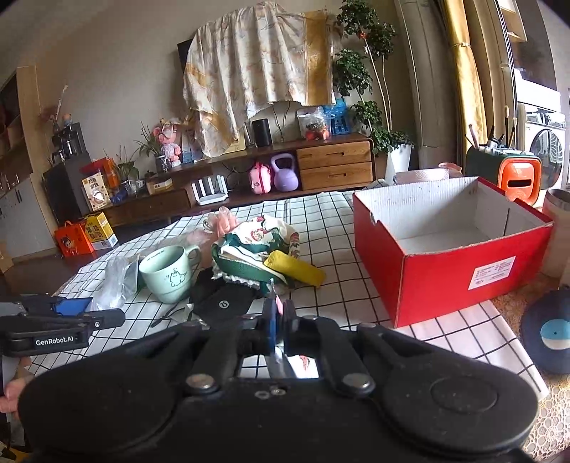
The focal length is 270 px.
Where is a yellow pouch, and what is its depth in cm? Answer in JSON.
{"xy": [295, 267], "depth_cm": 40.8}
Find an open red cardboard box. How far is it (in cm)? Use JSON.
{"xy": [445, 263], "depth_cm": 24.4}
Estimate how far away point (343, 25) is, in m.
1.38
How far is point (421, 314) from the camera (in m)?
0.28
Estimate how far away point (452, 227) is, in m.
0.45
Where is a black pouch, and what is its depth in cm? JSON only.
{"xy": [221, 303], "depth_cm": 35.5}
